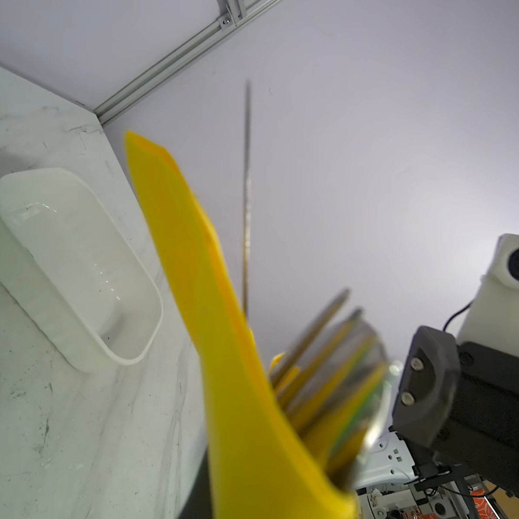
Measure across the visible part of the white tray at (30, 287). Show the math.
Actual size ≈ 16.0 cm
Edge pixels: (22, 309), (118, 229)
Size in the image = √((118 − 22)² + (309 − 229)²) = 125 px
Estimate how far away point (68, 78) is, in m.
0.584
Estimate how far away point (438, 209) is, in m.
0.650
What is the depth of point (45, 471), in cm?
28.2
